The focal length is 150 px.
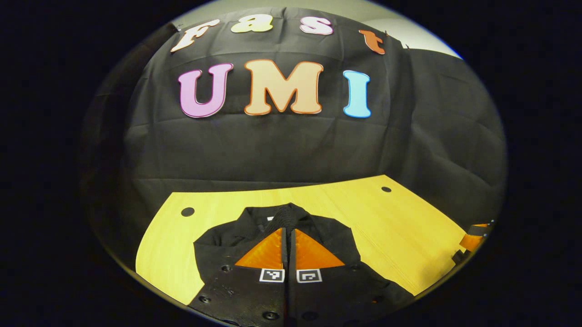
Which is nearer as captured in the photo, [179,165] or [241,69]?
[241,69]

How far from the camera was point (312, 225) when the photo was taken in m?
0.343

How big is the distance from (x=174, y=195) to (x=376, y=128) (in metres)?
0.994

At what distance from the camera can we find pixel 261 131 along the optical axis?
22.67 inches

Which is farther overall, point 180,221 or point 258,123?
point 258,123

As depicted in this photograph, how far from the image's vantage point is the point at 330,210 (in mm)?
437

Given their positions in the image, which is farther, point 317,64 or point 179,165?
point 179,165

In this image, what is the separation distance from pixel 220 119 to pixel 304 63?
45.3cm

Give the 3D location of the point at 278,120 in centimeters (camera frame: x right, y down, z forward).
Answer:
(-5.0, -21.3, 56.5)

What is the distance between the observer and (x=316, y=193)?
54.1 centimetres

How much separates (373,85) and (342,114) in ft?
0.886

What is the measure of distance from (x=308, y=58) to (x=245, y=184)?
73.0 cm

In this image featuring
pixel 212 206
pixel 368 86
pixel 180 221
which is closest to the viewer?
pixel 180 221

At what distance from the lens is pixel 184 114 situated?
492 mm

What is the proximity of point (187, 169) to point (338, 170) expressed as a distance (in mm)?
762

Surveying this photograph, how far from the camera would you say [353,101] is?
549mm

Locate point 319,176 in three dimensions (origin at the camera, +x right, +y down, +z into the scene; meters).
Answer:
(0.138, 0.063, 0.686)

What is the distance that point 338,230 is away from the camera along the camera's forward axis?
324mm

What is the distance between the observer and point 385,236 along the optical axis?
0.292m

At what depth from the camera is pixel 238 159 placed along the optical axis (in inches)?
24.12

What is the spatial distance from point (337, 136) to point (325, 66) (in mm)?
377

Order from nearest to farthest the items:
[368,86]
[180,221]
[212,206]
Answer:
[180,221] → [212,206] → [368,86]

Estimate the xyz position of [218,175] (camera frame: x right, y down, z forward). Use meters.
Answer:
(-0.348, 0.055, 0.631)
